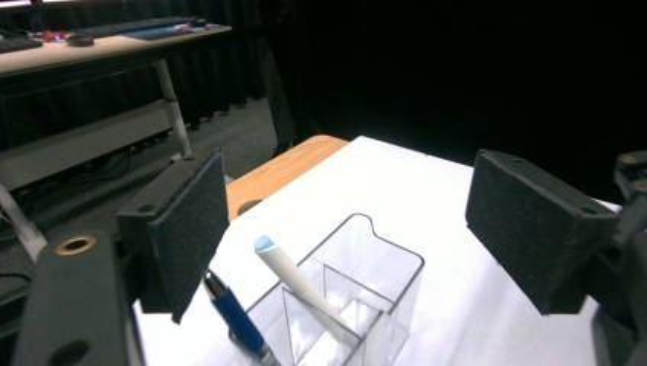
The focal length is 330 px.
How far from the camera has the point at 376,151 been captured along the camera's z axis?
1.828ft

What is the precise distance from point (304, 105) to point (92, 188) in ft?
4.108

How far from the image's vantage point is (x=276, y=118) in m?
1.547

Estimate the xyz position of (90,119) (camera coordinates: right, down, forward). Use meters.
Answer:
(-1.185, -0.324, 1.673)

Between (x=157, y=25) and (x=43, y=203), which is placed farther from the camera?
(x=43, y=203)

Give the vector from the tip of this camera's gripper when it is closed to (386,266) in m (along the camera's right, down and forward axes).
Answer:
(0.039, 0.063, 0.146)

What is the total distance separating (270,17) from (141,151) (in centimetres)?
129.4

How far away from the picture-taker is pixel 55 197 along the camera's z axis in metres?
1.675

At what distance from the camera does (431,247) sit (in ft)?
1.197

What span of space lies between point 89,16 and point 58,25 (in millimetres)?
150

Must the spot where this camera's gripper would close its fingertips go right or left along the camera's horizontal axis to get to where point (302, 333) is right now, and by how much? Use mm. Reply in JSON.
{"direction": "left", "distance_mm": 24}

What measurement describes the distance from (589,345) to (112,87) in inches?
80.43

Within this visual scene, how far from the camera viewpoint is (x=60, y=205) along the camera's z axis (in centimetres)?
161.4

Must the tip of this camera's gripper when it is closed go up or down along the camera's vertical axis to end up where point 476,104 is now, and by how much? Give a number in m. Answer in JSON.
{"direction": "up", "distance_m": 0.184}

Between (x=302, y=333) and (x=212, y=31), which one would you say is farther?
(x=212, y=31)

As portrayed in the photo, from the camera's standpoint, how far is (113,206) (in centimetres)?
158.3

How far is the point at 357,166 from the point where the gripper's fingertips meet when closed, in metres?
0.406

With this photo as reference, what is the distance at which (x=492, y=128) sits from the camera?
755mm

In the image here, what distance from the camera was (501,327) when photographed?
28.3cm

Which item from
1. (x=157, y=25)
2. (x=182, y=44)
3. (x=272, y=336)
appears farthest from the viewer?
(x=157, y=25)

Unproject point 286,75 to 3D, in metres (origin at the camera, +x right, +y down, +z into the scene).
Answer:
(-0.157, -0.452, 1.390)

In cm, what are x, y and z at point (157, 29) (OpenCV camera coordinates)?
(-64.1, -59.5, 127.3)

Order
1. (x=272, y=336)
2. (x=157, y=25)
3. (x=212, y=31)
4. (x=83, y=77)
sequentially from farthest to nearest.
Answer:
1. (x=157, y=25)
2. (x=212, y=31)
3. (x=83, y=77)
4. (x=272, y=336)

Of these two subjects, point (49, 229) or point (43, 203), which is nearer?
point (49, 229)

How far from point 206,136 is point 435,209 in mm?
2058

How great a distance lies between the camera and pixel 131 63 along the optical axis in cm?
96.1

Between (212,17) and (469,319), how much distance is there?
247.9 cm
